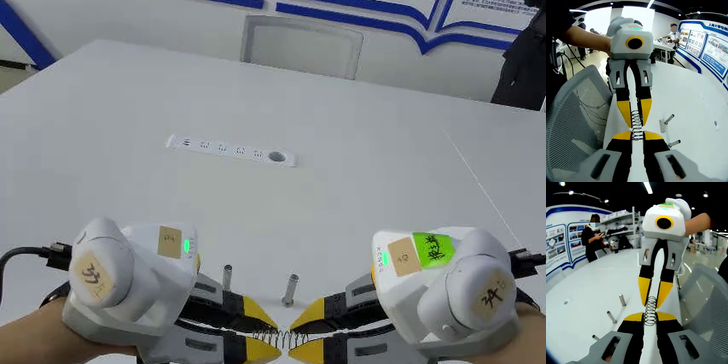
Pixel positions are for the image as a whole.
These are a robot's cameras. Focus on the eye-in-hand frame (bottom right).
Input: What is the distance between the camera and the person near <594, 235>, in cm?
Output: About 126.1 centimetres.
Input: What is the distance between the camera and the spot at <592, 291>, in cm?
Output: About 42.1 centimetres.
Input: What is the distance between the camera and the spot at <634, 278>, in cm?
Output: About 50.6 centimetres.
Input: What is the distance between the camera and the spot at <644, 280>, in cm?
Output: About 12.9 centimetres.
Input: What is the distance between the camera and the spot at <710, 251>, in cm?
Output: About 327.8 centimetres.
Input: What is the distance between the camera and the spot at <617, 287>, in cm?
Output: About 43.3 centimetres.
